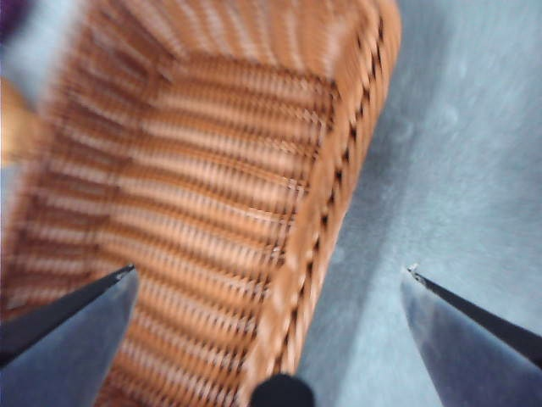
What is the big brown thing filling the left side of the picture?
It is a woven, wicker-style basket.
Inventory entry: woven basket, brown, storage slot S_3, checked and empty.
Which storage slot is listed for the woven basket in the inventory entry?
The entry lists storage slot S_3.
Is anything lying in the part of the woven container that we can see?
No, it looks empty
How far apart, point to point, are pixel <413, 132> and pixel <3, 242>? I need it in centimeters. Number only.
23.9
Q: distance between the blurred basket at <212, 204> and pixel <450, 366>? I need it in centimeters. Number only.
17.7
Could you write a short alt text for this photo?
A close view from above of an empty brown woven basket on a grey-blue surface, with gripper fingers at both sides.
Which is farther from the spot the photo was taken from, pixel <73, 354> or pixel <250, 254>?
pixel <250, 254>
